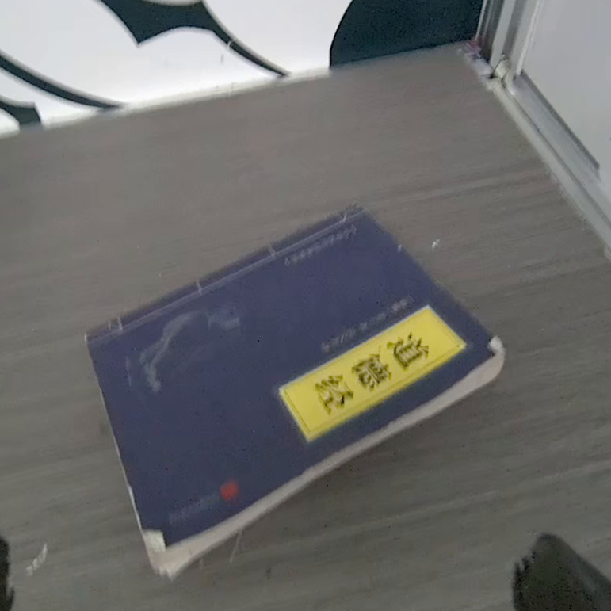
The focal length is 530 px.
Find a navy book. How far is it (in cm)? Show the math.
Pixel: (304, 353)
Endpoints: (121, 460), (426, 273)
Size in the image = sqrt((426 - 121)^2 + (460 - 273)^2) = 358 px
Physical size ≈ 17.9 cm
Depth = focal length * physical size / size in the image = 530 * 17.9 / 358 = 26.5 cm
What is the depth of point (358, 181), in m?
0.370
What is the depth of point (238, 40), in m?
0.457
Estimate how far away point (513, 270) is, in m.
0.314
